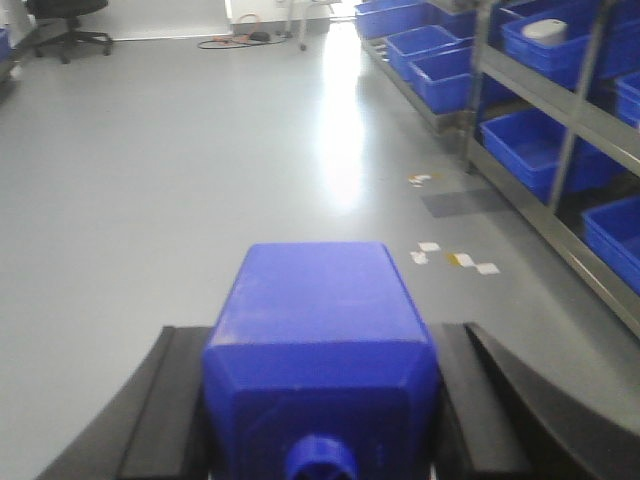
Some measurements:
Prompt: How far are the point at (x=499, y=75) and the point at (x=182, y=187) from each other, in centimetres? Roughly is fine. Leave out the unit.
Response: 138

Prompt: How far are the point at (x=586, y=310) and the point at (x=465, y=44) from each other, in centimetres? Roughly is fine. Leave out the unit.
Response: 153

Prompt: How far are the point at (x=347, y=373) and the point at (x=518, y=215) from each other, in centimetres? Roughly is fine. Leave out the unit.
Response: 202

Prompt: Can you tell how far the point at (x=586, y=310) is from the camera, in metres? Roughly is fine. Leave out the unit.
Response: 1.52

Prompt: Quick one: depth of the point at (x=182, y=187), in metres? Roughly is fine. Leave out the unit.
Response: 2.21

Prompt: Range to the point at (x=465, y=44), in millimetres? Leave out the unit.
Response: 2506

